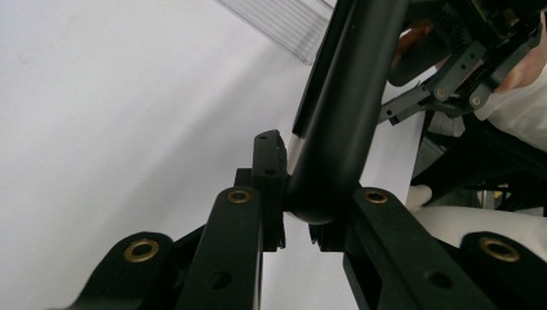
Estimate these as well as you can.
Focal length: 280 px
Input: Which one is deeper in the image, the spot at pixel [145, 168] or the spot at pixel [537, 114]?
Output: the spot at pixel [537, 114]
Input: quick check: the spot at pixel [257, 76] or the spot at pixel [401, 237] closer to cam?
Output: the spot at pixel [401, 237]
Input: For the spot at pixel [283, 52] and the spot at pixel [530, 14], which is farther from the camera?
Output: the spot at pixel [283, 52]
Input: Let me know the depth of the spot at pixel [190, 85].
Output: 26.1 centimeters
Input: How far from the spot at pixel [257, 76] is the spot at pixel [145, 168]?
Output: 14.6 centimeters
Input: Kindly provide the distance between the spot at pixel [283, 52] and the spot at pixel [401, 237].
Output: 29.6 centimeters
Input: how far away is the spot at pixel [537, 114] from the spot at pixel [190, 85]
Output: 33.4 centimeters
